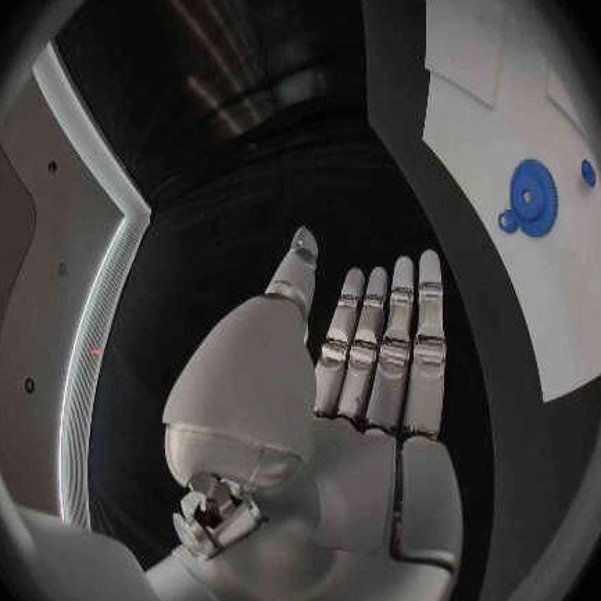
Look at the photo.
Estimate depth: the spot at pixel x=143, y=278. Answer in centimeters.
99.7 centimeters
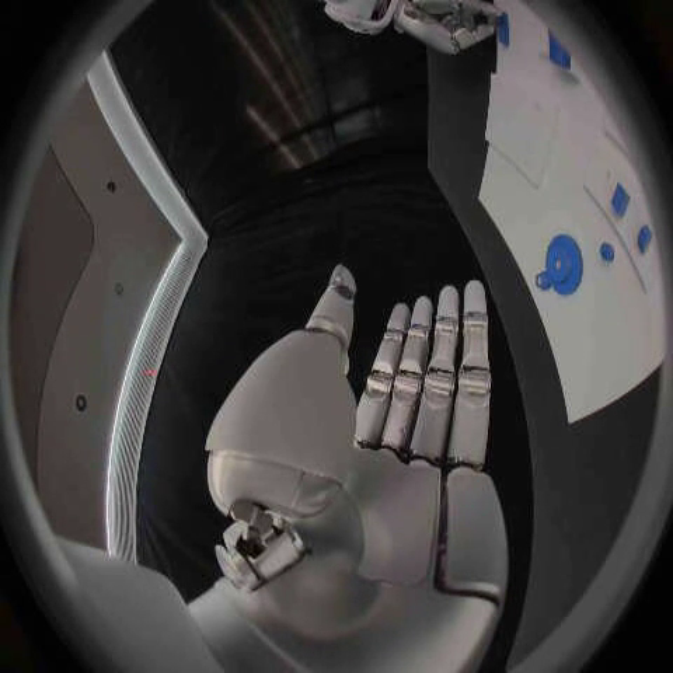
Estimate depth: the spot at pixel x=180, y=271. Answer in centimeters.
119.0 centimeters
